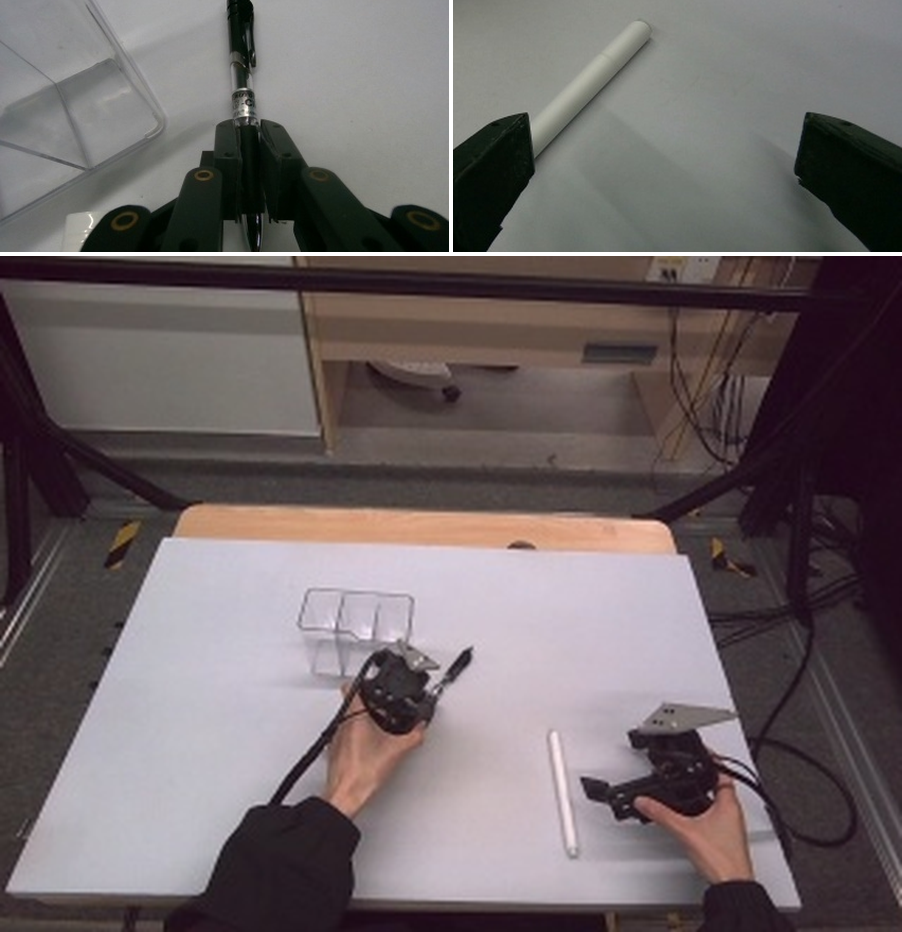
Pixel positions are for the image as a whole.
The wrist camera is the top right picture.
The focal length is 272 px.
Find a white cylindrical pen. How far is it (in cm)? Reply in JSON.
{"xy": [589, 84], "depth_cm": 13.4}
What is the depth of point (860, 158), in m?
0.064
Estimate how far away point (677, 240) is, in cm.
10.0
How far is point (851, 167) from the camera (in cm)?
6.6
